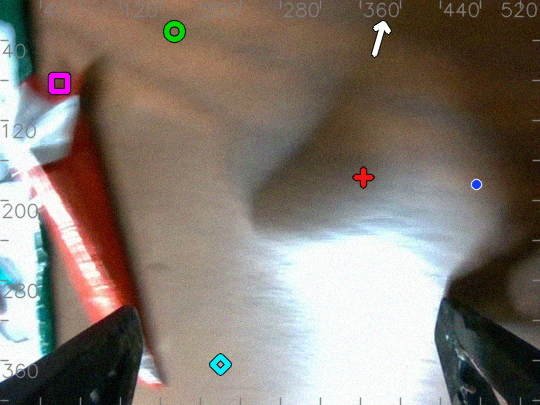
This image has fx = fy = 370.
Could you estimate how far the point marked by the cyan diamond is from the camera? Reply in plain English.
I'd say 0.15 m.
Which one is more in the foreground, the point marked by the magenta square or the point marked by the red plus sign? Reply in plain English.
That's the point marked by the red plus sign.
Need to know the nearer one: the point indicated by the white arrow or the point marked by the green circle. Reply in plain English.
Should be the point indicated by the white arrow.
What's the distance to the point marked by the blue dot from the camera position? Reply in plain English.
I'd say 0.08 m.
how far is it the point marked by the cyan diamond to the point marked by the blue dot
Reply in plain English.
~0.12 m
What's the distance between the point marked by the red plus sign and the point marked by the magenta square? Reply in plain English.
0.12 m or so.
